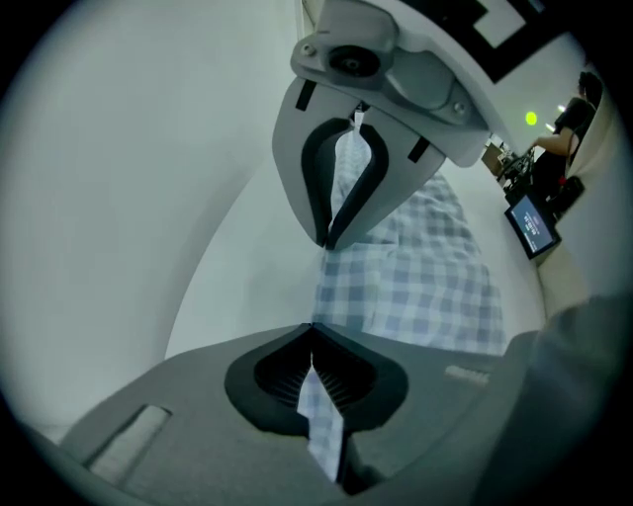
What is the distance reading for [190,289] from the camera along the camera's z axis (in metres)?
0.15

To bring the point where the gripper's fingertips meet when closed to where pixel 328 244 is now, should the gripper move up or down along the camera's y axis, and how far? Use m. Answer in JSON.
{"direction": "up", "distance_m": 0.058}

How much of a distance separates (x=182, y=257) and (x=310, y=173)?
0.869ft

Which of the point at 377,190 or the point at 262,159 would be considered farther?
the point at 262,159

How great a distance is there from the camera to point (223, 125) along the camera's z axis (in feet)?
0.85

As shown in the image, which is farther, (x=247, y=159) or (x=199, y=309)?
(x=247, y=159)

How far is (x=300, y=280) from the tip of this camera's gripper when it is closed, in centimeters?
4.9

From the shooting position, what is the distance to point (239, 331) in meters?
0.13

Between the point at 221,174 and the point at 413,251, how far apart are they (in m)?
0.40

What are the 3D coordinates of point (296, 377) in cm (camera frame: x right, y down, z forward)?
(-1.1, 8.2, 8.0)

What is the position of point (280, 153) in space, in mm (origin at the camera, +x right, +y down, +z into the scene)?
(-20, -58, 79)

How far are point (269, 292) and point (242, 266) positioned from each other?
46mm

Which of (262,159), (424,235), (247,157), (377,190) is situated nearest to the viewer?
(377,190)

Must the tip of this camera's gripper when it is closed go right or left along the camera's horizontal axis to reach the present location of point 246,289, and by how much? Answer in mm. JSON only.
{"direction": "left", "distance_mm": 78}

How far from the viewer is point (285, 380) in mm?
69

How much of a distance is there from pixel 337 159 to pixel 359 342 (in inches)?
10.80

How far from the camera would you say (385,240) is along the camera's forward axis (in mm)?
160

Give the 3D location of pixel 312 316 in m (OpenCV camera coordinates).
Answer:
(-0.001, 0.062, 0.132)

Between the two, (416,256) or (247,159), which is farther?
(247,159)

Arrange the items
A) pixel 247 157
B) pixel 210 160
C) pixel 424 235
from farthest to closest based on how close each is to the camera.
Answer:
pixel 247 157
pixel 210 160
pixel 424 235

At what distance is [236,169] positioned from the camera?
0.35 m

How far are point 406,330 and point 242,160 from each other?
0.52 meters

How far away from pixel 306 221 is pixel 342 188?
124mm

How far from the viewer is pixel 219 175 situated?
0.937 feet

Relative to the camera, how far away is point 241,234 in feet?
0.59

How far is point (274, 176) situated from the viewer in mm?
235

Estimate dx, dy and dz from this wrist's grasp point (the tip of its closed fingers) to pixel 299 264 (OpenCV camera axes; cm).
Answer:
(-2.3, -3.9, 4.5)
